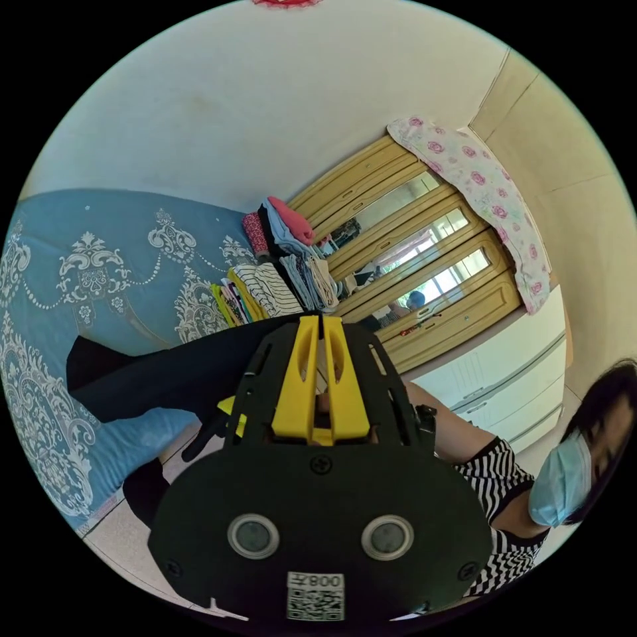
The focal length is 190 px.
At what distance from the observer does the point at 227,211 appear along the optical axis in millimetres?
1077

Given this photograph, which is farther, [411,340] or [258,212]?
[411,340]

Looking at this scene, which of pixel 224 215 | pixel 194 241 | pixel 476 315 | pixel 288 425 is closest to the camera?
pixel 288 425

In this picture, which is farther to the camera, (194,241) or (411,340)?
(411,340)

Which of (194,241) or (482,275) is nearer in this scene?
(194,241)

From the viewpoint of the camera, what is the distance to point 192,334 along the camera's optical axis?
1.849ft

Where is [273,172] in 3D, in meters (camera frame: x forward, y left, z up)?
(1.027, 0.343, 1.065)

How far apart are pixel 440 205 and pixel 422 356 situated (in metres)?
1.285

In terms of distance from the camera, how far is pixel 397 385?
0.077 m

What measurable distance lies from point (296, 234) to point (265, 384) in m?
1.201

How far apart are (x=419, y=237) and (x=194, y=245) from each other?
151.1 centimetres

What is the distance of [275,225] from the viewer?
3.474 ft

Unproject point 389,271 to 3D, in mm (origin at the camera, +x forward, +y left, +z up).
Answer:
(1403, -550, 426)

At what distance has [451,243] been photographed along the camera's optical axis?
1164mm

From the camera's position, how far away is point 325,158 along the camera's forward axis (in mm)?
1132

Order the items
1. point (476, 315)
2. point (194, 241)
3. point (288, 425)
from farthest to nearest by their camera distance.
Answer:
point (476, 315), point (194, 241), point (288, 425)

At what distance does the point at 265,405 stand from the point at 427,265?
1.565 m

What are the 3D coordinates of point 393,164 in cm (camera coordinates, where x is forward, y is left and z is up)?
(107.3, -56.9, 125.2)

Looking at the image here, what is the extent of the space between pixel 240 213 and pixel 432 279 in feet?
5.297

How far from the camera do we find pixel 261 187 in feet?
3.645

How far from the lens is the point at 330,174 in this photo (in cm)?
126.1

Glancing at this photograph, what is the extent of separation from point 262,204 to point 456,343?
6.273 feet

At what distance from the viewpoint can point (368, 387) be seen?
76 mm
